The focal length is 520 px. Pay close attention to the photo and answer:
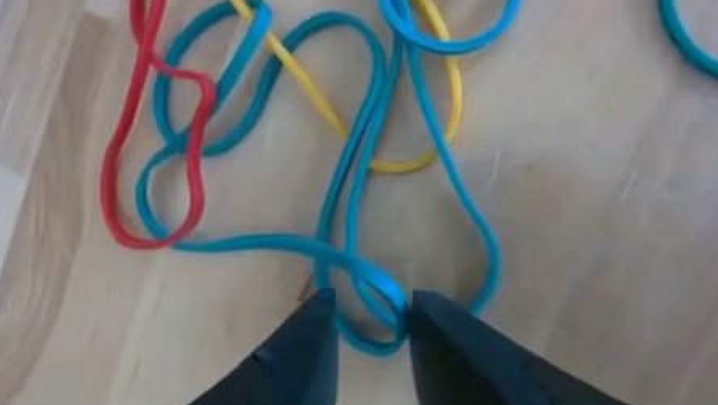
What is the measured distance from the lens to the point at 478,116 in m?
0.109

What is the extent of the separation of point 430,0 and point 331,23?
0.022 meters

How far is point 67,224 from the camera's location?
0.133m

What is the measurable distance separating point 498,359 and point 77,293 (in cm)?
11.0

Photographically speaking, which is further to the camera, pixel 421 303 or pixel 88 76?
pixel 88 76

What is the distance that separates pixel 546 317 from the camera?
105 millimetres

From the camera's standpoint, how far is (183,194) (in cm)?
12.5

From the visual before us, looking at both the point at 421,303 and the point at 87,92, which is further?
the point at 87,92

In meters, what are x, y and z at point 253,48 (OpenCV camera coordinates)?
(-0.024, -0.035, 0.120)

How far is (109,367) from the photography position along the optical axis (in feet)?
0.423

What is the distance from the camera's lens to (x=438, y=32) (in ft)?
0.359

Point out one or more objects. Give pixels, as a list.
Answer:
- blue band [360, 288]

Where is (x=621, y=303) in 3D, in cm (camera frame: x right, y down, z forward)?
(5.1, 2.0, 10.2)

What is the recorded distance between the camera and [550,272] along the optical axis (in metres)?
0.105

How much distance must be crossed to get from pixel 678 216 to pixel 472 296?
4.1cm

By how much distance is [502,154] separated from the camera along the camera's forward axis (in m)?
0.108

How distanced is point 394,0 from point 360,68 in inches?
0.59

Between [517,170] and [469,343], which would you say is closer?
[469,343]
